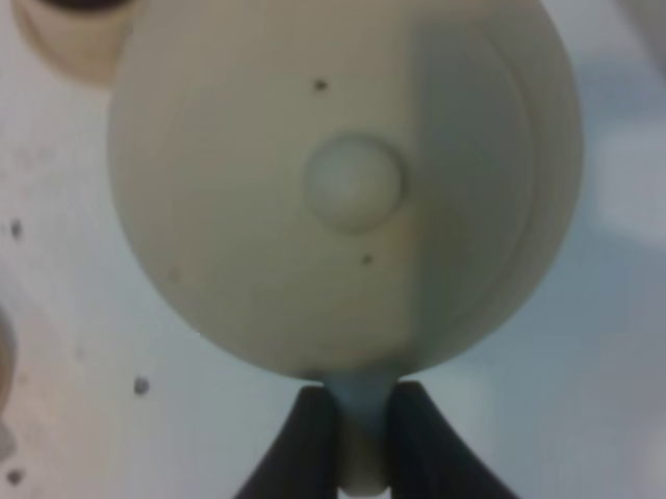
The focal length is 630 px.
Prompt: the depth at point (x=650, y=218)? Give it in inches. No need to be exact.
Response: 12 inches

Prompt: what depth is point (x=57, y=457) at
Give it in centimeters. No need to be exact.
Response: 25 centimeters

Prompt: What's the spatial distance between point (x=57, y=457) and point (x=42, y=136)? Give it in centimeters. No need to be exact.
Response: 13 centimeters

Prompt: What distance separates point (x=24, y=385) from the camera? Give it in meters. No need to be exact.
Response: 0.25 meters

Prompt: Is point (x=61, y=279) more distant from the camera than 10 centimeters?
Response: Yes

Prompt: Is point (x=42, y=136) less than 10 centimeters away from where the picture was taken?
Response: No

